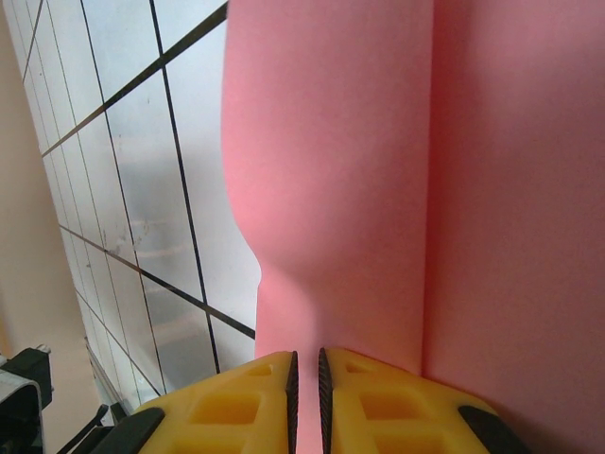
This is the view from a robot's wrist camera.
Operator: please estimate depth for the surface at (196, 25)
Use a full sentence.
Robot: The range from the camera to the surface at (196, 25) is 11.5 centimetres.
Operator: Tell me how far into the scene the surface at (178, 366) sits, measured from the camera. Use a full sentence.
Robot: The estimated depth of the surface at (178, 366) from the camera is 21.7 centimetres.
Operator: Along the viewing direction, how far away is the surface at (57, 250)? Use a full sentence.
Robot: From the lens, the surface at (57, 250) is about 57.6 centimetres away.
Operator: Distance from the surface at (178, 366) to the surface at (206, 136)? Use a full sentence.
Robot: In the real scene, the surface at (206, 136) and the surface at (178, 366) are separated by 14.9 centimetres, point to point.
